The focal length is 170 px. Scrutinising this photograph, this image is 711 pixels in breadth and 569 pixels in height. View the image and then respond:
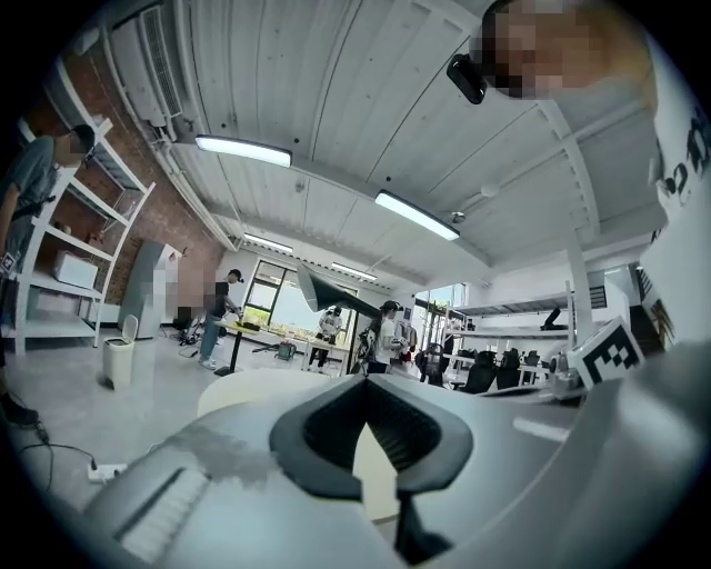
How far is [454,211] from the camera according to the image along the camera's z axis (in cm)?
184.0

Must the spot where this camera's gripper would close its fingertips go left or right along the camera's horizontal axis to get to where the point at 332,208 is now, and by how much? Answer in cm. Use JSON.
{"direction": "left", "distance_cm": 39.6}

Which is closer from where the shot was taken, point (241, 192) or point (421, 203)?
point (421, 203)

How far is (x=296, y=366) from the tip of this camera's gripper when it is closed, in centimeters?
377.6

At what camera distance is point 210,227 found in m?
2.94

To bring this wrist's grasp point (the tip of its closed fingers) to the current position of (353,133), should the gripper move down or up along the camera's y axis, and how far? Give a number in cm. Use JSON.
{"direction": "up", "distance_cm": 148.8}

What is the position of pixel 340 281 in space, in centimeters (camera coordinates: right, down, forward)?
(-54.4, -17.2, 510.2)

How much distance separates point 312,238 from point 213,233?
8.424ft

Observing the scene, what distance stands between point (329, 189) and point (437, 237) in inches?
69.14

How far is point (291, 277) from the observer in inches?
189.50

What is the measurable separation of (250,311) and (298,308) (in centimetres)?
138.8

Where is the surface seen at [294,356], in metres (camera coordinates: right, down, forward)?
(-1.635, 1.784, 4.003)

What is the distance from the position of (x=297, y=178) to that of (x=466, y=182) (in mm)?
2021

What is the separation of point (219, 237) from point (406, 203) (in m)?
4.36

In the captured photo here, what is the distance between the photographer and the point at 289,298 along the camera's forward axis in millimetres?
4751

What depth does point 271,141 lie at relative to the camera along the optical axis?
4.511ft

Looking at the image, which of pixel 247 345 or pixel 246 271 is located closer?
pixel 247 345

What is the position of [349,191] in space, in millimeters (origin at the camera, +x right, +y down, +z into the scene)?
(-99, -1072, 1722)

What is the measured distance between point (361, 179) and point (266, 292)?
13.433 feet

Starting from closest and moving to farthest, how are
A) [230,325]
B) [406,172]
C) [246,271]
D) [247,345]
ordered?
[406,172] < [230,325] < [247,345] < [246,271]

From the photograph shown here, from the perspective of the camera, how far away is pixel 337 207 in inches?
92.73

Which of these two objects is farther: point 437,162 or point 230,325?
point 230,325

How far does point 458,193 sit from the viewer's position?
1581 millimetres

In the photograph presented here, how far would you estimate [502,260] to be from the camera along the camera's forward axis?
232.0cm

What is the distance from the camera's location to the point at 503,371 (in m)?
1.15

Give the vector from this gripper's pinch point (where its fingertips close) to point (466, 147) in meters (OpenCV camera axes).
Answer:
(0.941, -1.291, 0.954)

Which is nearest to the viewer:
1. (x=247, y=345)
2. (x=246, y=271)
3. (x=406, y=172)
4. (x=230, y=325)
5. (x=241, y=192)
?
(x=406, y=172)
